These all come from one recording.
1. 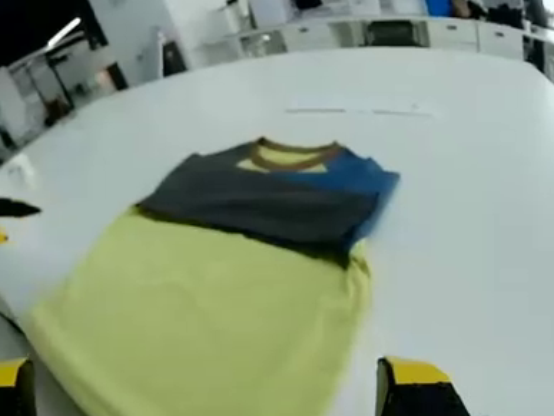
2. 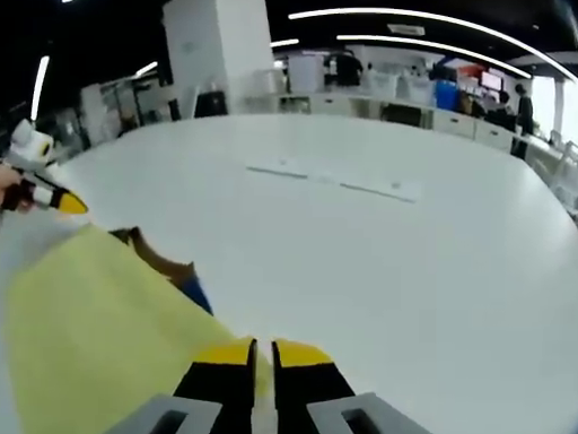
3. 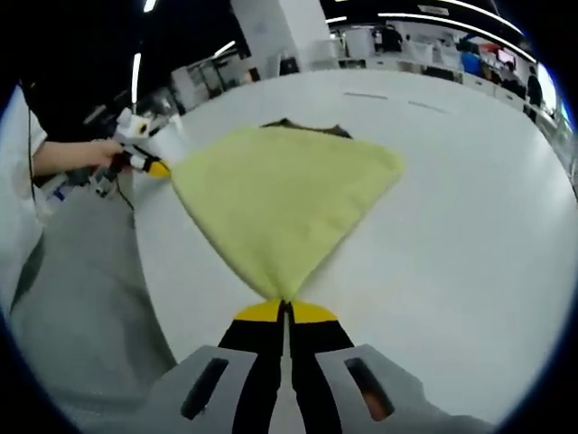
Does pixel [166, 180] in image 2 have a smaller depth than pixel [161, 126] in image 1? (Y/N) Y
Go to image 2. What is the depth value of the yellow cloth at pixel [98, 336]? 13.0 cm
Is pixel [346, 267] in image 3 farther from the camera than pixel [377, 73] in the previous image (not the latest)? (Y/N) N
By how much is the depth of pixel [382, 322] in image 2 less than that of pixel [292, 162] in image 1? 26.8 cm
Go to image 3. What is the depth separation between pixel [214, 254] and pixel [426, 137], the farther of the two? 3.0 cm
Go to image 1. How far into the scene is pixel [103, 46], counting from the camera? 285.1 cm
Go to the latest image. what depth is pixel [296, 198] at 17.8 cm
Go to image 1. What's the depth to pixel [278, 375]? 19.6 cm
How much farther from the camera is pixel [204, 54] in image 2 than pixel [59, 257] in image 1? 199.5 cm
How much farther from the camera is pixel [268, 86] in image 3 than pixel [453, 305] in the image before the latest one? 73.9 cm
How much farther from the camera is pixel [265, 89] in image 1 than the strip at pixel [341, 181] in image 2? 39.2 cm
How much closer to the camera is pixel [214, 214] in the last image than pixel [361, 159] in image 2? 23.6 cm
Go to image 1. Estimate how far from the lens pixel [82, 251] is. 36.4 cm
